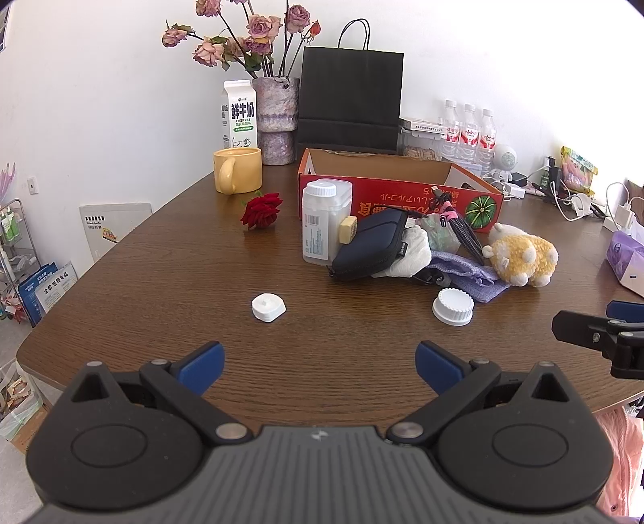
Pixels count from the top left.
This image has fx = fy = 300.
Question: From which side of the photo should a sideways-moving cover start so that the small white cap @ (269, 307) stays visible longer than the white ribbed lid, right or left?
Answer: Right.

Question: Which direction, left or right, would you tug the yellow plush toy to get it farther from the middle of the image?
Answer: Right.

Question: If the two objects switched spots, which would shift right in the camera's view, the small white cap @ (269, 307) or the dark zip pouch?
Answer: The small white cap.

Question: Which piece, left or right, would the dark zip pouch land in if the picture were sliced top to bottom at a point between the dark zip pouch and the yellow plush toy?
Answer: Left.

